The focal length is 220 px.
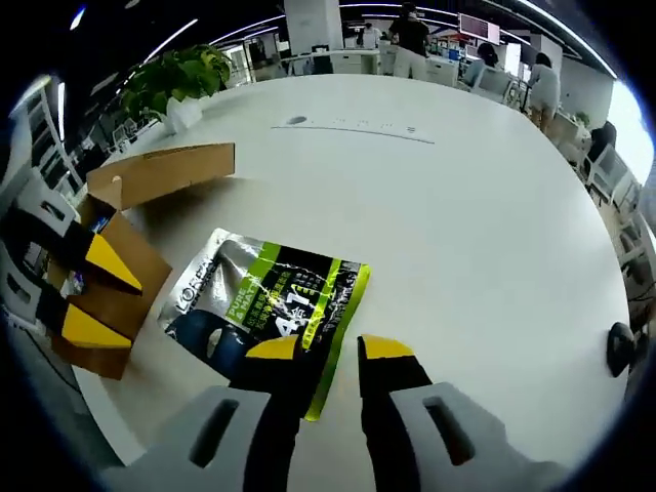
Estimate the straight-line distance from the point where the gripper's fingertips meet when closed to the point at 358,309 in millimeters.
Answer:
23

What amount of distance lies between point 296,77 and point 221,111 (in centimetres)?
40.5

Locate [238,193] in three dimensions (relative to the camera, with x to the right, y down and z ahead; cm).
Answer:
(-11.1, -6.0, 24.3)

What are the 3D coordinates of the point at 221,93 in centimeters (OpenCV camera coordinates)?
(-55.3, -76.6, 81.6)

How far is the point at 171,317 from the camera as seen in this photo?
14.9 centimetres

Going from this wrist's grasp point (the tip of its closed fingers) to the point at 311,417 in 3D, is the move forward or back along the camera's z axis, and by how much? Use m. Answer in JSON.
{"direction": "back", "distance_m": 0.027}

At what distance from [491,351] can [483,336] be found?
14 millimetres

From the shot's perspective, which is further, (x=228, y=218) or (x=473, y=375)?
(x=228, y=218)

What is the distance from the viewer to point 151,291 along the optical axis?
6.22 inches

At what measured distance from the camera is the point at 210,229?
0.694 ft

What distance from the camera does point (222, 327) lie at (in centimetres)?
14.3

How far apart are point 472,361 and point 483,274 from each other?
76 mm

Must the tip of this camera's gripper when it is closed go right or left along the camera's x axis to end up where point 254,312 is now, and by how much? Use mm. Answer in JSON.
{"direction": "left", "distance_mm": 67}

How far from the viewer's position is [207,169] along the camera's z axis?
197 mm

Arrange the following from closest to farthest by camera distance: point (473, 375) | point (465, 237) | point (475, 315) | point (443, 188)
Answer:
point (473, 375) < point (475, 315) < point (465, 237) < point (443, 188)

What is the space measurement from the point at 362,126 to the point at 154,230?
0.358 meters

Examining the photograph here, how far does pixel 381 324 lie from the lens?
13.9 centimetres

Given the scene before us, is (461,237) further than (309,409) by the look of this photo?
Yes

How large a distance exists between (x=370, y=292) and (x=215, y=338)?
0.124 metres

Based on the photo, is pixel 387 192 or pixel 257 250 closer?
pixel 257 250

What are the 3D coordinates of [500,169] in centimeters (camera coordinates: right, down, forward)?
(25.8, -11.0, 23.5)

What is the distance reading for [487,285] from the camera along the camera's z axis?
0.143m

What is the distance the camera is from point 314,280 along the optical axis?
161 millimetres

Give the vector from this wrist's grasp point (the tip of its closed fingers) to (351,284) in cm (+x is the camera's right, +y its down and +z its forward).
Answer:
(0.5, -2.5, 2.8)

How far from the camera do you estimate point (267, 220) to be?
20.8 cm

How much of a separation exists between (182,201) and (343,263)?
24.8 centimetres

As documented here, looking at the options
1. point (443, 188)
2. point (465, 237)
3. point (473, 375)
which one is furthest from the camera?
point (443, 188)
